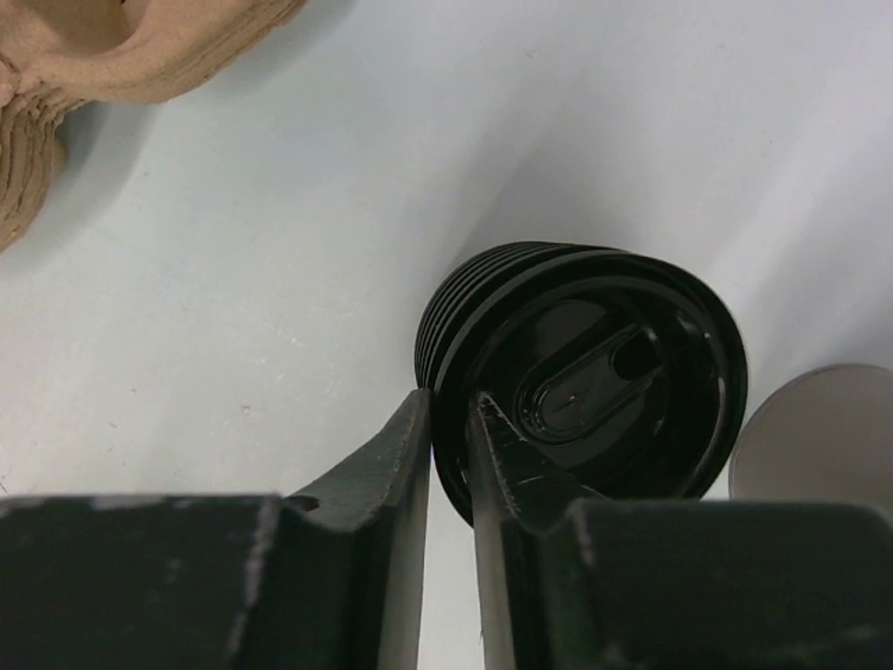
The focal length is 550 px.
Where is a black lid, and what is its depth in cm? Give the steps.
Pixel: (606, 352)
Edges: (432, 389), (744, 354)
Size in the image = sqrt((744 - 432)^2 + (389 - 354)^2) = 314 px
True size ≈ 8.8 cm
Depth = focal length * true size / size in the image = 550 * 8.8 / 314 = 15.4 cm
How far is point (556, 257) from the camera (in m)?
0.158
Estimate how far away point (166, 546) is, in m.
0.033
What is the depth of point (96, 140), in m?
0.204
